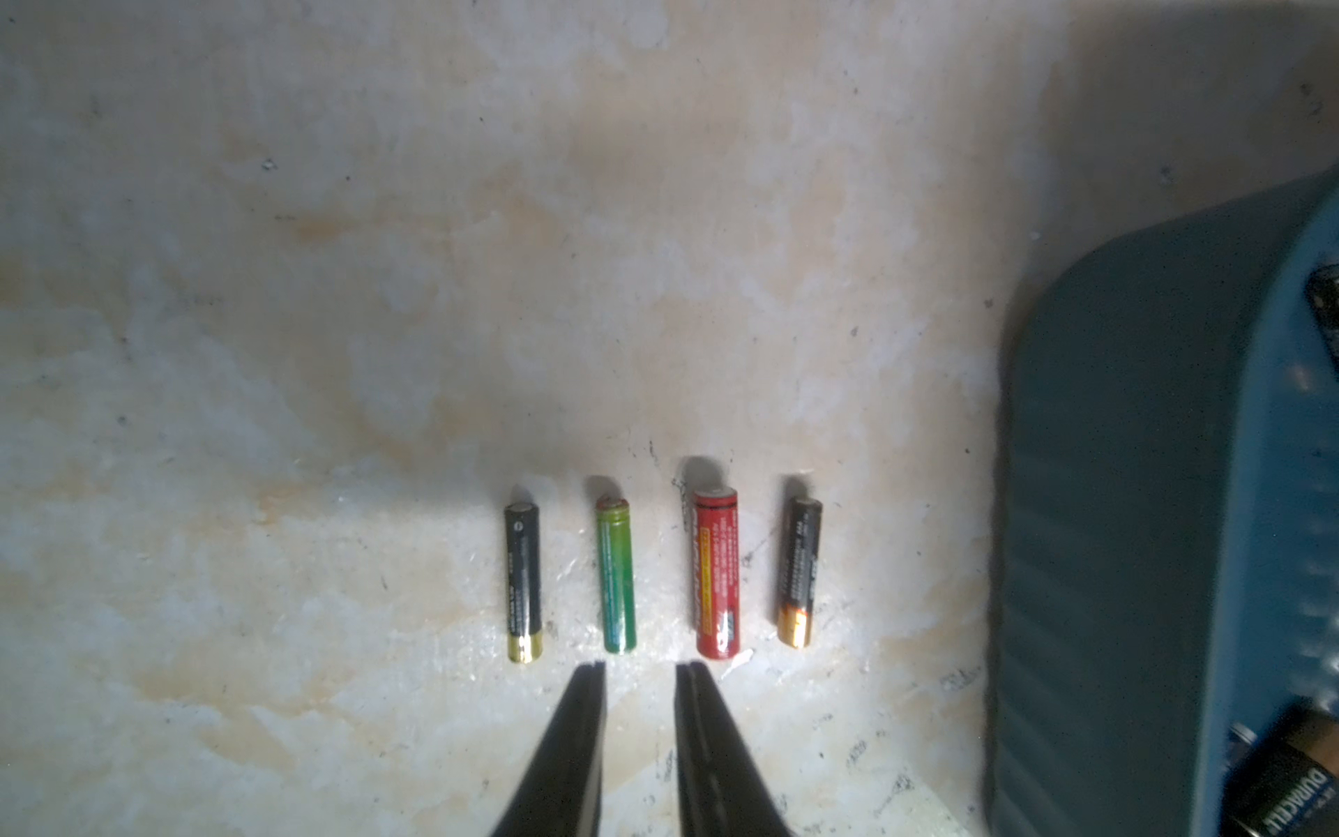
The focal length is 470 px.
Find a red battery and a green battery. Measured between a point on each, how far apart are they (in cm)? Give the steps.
Red battery: pixel (718, 501), depth ~ 13.4 cm
Green battery: pixel (611, 510), depth ~ 13.5 cm
Gap in the image plane ~ 3.1 cm
Depth gap = 13.5 - 13.4 = 0.1 cm
Distance = sqrt(gap in the image plane**2 + depth gap**2) = sqrt(3.1**2 + 0.1**2) = 3.1 cm
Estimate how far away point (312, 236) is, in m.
0.13
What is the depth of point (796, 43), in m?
0.13
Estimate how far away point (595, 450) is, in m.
0.14
